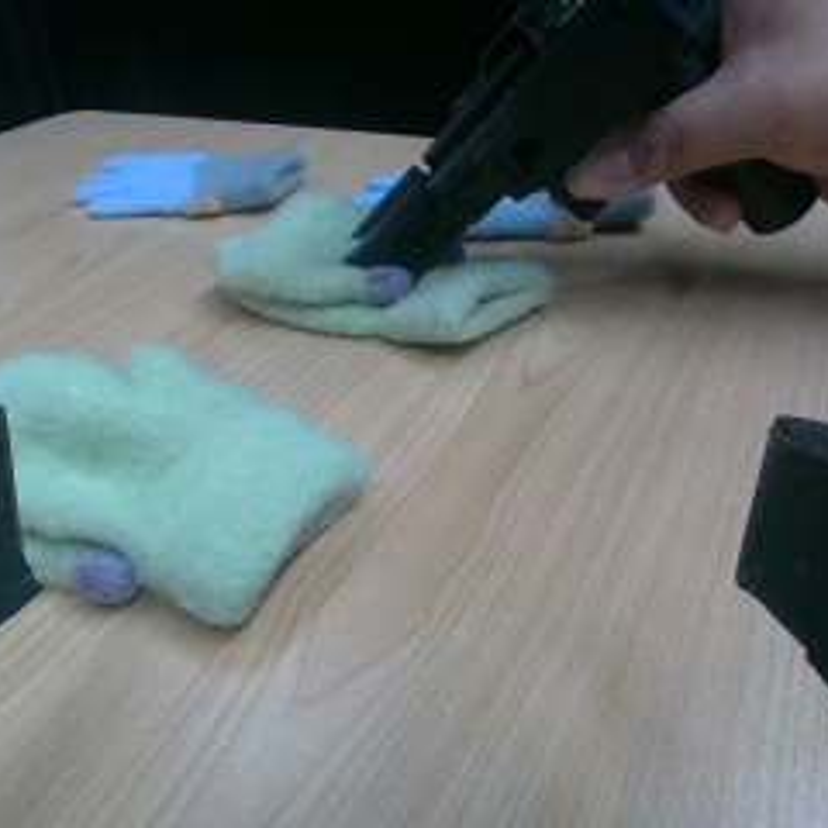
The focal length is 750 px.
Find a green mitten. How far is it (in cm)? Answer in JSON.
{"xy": [288, 277], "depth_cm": 26.9}
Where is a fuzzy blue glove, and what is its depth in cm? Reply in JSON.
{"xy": [194, 184], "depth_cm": 39.4}
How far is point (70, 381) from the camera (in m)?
0.207
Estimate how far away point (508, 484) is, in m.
0.198
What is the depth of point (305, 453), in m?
0.184
